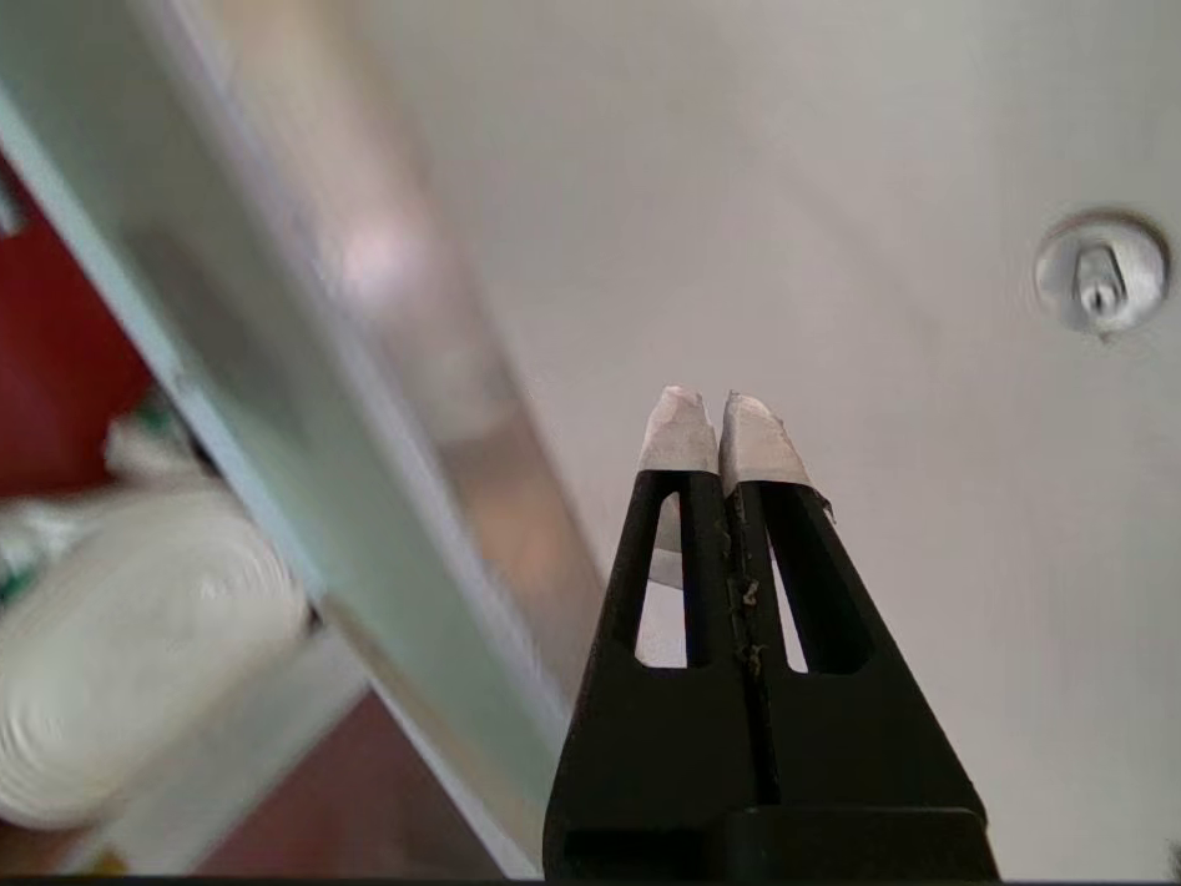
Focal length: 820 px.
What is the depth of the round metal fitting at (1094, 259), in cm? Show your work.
True span ≈ 5.7 cm
Endpoints: (1060, 222), (1148, 318)
Span in the image = √((1148 − 1060)² + (318 − 222)²) = 130 px
Depth = focal length × true span ÷ span in the image = 820 × 5.7 ÷ 130 = 36.0 cm
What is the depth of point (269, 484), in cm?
66.7
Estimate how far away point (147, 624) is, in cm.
65.7
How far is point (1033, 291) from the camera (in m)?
0.381
